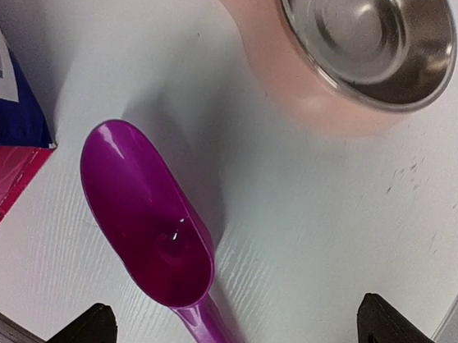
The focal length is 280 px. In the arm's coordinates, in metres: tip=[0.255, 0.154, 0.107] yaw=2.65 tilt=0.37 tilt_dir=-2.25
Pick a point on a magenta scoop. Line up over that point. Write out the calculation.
Magenta scoop: pixel (148, 221)
Spot straight below the gripper: (218, 235)
Error right in the image ≈ -0.045 m
Error up in the image ≈ 0.018 m
Image right, in the arm's axes = (cos(yaw), sin(yaw)) = (cos(2.65), sin(2.65)) = (-0.882, 0.472)
Image up, in the arm's axes = (-sin(yaw), cos(yaw)) = (-0.472, -0.882)
Move = error right · image right + error up · image up = -0.045 · (-0.882, 0.472) + 0.018 · (-0.472, -0.882) = (0.031, -0.037) m
Target = tip + move = (0.255, 0.154) + (0.031, -0.037) = (0.286, 0.117) m
Distance to move = √(0.031² + (-0.037)²) = 0.048 m
Lined up to begin with (within 0.02 m)? 0.048 ≥ 0.02, so no
